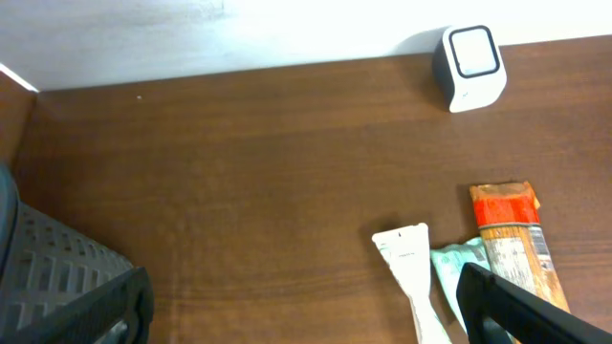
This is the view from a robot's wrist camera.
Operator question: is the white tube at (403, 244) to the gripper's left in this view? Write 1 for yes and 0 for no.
0
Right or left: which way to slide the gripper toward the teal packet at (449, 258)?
right
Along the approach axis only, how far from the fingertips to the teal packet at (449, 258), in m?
roughly 0.265 metres
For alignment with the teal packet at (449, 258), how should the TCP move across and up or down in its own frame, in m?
0.199 metres right, then 0.225 metres down
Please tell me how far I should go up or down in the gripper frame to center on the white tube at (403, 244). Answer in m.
0.210 metres down
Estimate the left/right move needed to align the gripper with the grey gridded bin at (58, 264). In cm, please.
22.5 centimetres left
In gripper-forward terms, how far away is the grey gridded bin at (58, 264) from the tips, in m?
roughly 0.143 metres
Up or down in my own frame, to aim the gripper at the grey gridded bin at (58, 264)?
down
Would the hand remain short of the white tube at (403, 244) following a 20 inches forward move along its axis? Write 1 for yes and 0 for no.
0
